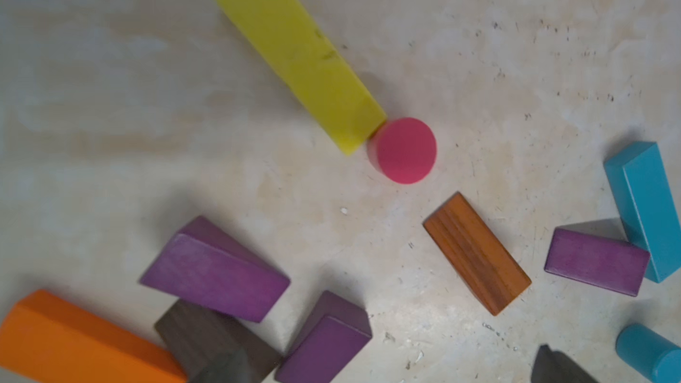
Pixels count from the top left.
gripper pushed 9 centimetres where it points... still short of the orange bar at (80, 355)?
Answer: No.
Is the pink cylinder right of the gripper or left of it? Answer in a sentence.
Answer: The lateral correction needed for the pink cylinder is to the right.
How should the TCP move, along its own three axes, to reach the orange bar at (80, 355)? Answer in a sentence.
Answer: Shift 14.3 centimetres to the left, 5.0 centimetres down and 3.8 centimetres forward.
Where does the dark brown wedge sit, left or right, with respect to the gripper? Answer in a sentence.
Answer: To bring the tool in line with the dark brown wedge, nudge it left.
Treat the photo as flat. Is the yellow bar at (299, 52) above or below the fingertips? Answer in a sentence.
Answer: In the photo, the yellow bar at (299, 52) is above the fingertips.
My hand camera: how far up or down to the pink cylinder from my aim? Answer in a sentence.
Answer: Measured in the wrist cam image, the pink cylinder's vertical distance from the end effector's aim line is 3.1 centimetres up.
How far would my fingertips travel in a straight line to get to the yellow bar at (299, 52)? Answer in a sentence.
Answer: The gap from the gripper tips to the yellow bar at (299, 52) is around 12.2 centimetres.
